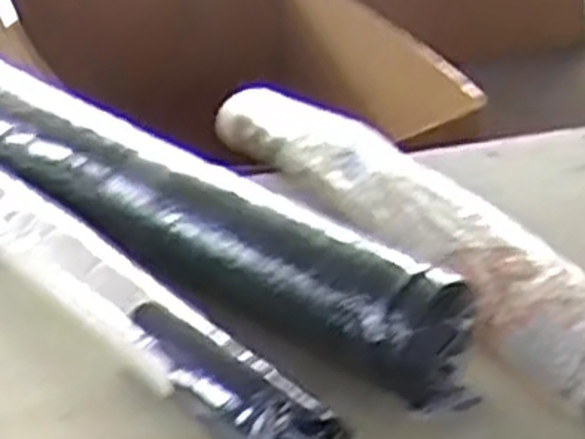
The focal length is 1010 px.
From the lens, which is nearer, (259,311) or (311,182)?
(259,311)

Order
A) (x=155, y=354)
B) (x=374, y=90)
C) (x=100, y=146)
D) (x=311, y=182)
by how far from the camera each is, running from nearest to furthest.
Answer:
(x=155, y=354) → (x=100, y=146) → (x=311, y=182) → (x=374, y=90)

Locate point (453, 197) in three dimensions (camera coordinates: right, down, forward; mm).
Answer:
(191, -27, 1190)

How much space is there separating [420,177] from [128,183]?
0.355 m

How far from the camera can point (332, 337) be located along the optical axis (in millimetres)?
955

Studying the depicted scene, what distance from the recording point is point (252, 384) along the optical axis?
2.780ft

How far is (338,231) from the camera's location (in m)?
1.033

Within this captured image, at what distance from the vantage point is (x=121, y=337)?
923 millimetres

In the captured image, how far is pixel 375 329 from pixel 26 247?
39.1 cm

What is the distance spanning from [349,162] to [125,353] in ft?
1.449

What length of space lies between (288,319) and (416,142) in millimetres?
1131

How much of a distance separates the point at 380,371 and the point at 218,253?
197 millimetres

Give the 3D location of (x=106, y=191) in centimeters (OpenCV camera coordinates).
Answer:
(-20.5, -3.1, 112.2)

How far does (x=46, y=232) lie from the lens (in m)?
1.061

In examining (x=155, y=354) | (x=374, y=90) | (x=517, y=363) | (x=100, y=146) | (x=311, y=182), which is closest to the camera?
(x=155, y=354)

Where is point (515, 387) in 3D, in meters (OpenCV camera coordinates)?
(0.222, 0.167, 0.988)

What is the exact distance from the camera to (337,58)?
223.7 centimetres

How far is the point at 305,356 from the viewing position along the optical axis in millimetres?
985

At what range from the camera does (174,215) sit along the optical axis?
101.8 centimetres

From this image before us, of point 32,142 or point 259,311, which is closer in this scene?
point 259,311

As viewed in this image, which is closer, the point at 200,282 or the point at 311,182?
the point at 200,282

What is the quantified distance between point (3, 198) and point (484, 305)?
1.721 feet

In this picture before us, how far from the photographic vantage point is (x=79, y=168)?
111.5 cm
